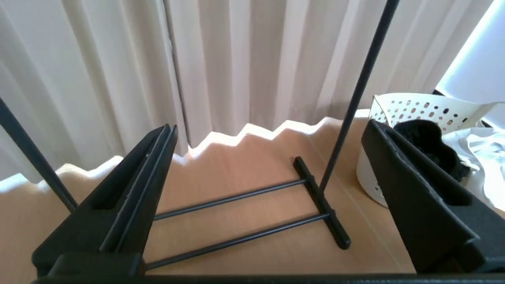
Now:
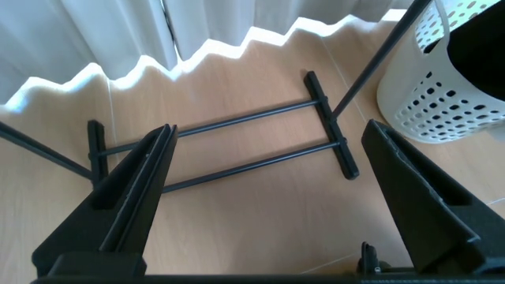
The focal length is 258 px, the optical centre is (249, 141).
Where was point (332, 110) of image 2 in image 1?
[318, 185]
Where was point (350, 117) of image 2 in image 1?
[337, 196]
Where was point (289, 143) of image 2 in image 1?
[284, 217]
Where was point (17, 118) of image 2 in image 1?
[43, 198]
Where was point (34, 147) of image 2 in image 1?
[69, 205]
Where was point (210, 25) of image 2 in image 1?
[213, 121]
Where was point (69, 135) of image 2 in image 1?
hidden
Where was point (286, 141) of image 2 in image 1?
[281, 215]
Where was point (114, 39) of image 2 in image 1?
[140, 132]
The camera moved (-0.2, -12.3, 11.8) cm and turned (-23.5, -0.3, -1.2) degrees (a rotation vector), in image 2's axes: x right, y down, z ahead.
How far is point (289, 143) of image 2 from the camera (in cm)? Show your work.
Same point in image 1: (284, 217)
Lens distortion: small
With the camera's turn undone = (284, 217) rotated by (23.5, 0.3, 1.2) degrees = (284, 110)
Disparity in y = 110 - 143 = -33 px
Pixels from centre = 110 - 141 = -31 px
Depth = (focal length * move down - pixels from centre * move ahead) / disparity = (258 * (-12.3) - (-31) * 11.8) / (-33) = (-3173.4 - (-365.8)) / (-33) = -2807.6 / (-33) = 85.1 cm
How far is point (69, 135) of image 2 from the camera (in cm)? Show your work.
Same point in image 1: hidden, so can't triangulate
Estimated depth: about 81.8 cm
